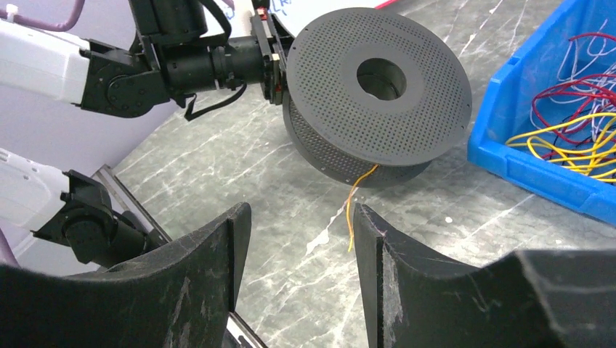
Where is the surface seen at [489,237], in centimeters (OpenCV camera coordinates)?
(18.0, 6.6, 32.0)

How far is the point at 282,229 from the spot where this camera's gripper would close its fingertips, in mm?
275

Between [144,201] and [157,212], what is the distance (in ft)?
0.160

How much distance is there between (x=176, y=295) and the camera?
0.230 ft

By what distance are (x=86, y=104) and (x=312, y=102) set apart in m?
0.227

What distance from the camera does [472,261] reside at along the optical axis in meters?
0.311

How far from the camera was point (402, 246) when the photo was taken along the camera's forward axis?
9.1 centimetres

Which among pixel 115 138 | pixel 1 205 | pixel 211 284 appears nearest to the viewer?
pixel 211 284

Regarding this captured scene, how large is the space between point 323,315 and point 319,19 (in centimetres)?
31.8

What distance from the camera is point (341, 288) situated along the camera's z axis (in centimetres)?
34.2

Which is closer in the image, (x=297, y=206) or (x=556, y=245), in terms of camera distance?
(x=556, y=245)

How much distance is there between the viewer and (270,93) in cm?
38.8

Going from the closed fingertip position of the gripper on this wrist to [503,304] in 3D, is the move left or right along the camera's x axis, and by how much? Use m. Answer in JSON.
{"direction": "right", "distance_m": 0.028}

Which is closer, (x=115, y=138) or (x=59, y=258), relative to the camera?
(x=59, y=258)

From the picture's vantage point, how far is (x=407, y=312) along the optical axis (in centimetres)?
6.3

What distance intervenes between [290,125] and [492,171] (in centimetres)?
21.8

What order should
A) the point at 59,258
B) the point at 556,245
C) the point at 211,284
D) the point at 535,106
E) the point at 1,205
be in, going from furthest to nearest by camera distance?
1. the point at 59,258
2. the point at 535,106
3. the point at 1,205
4. the point at 556,245
5. the point at 211,284

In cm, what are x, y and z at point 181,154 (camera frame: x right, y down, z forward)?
(-25.2, -3.4, 60.1)

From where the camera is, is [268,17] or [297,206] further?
[297,206]

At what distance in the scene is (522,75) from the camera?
0.312 meters

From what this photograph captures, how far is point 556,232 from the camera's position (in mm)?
300

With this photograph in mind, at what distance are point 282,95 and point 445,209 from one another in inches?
9.07

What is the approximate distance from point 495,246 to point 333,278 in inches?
6.72

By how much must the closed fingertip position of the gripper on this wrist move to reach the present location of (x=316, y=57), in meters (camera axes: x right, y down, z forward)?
(0.008, -0.136, 0.171)

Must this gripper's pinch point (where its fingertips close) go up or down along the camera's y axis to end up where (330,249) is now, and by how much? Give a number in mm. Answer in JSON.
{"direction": "down", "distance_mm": 73}

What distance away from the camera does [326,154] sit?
32.6 centimetres

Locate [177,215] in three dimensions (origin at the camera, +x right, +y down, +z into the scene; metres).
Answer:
(-0.218, 0.069, 0.504)
